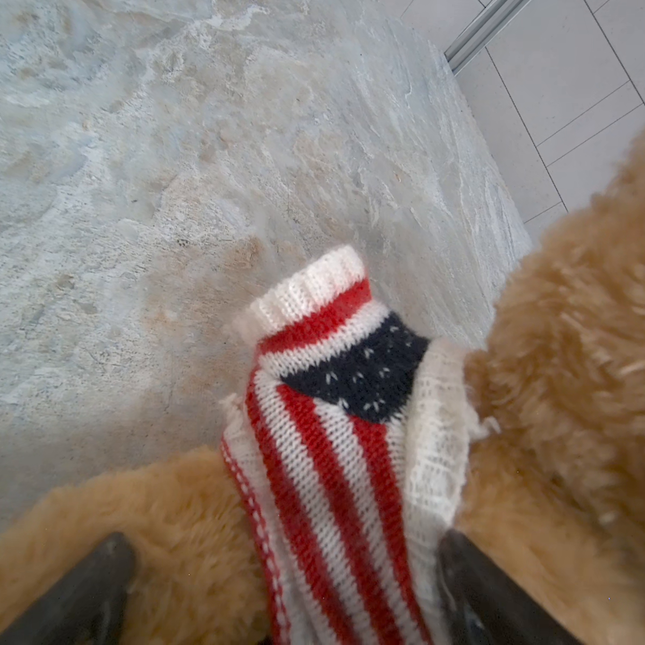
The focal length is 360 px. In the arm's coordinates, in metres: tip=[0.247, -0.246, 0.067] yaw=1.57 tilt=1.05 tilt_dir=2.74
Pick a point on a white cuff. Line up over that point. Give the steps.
White cuff: at (308, 291)
Where the gripper would land: (254, 549)
Gap right in the image ≈ -0.001 m
Gap up in the image ≈ 0.065 m
Image right, in the arm's axes = (cos(yaw), sin(yaw)) = (cos(1.57), sin(1.57)) = (0.001, 1.000)
Image up, in the arm's axes = (-sin(yaw), cos(yaw)) = (-1.000, 0.001)
Move = gap right × image right + gap up × image up = -0.001 × (0.001, 1.000) + 0.065 × (-1.000, 0.001) = (-0.065, -0.001) m
New position = tip + move = (0.247, -0.246) + (-0.065, -0.001) = (0.182, -0.247) m
Distance to move = √((-0.065)² + (-0.001)²) = 0.065 m
Lined up to begin with (within 0.02 m)? 0.065 ≥ 0.02, so no
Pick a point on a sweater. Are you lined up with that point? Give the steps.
Sweater: at (330, 446)
Where the gripper would land: (254, 549)
Gap right in the image ≈ 0.011 m
Gap up in the image ≈ 0.025 m
Image right, in the arm's axes = (cos(yaw), sin(yaw)) = (cos(1.57), sin(1.57)) = (0.001, 1.000)
Image up, in the arm's axes = (-sin(yaw), cos(yaw)) = (-1.000, 0.001)
Move = gap right × image right + gap up × image up = 0.011 × (0.001, 1.000) + 0.025 × (-1.000, 0.001) = (-0.025, 0.011) m
New position = tip + move = (0.247, -0.246) + (-0.025, 0.011) = (0.222, -0.235) m
Distance to move = √((-0.025)² + 0.011²) = 0.027 m
Lined up (within 0.02 m)? 0.027 ≥ 0.02, so no
